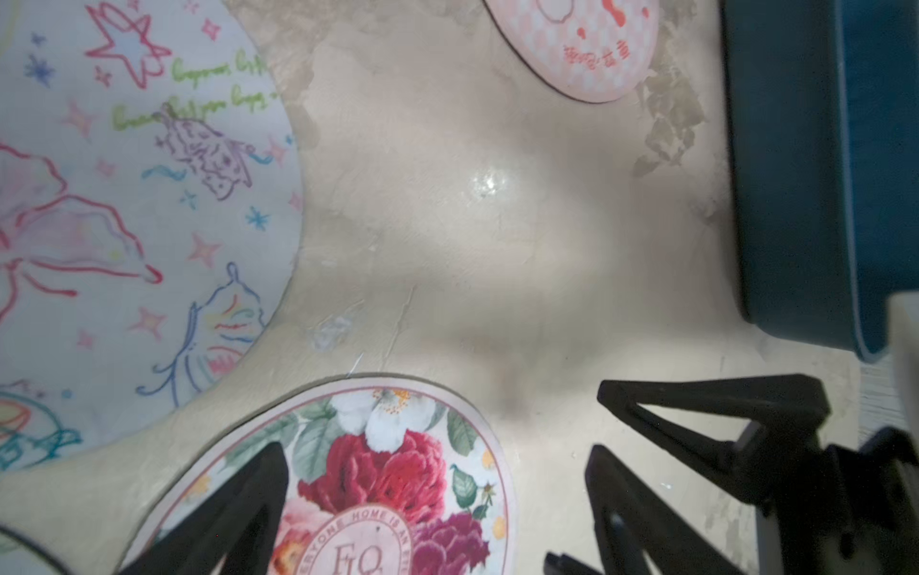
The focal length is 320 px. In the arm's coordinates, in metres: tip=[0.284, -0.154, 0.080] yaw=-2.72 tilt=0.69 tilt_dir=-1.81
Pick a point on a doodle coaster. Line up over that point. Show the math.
Doodle coaster: pixel (151, 188)
Going straight down, the gripper lands at: (384, 402)
Offset right in the image ≈ -0.087 m
Offset up in the image ≈ 0.082 m
Image right, in the arm's axes = (cos(yaw), sin(yaw)) = (cos(-2.72), sin(-2.72)) = (-0.912, -0.409)
Image up, in the arm's axes = (-sin(yaw), cos(yaw)) = (0.409, -0.912)
Move = offset right × image right + offset up × image up = -0.087 × (-0.912, -0.409) + 0.082 × (0.409, -0.912) = (0.113, -0.039) m
New position = tip + move = (0.284, -0.154) + (0.113, -0.039) = (0.397, -0.193) m
Distance to move = √(0.113² + (-0.039)²) = 0.120 m
Lined up before moving (within 0.02 m)? 0.120 ≥ 0.02, so no
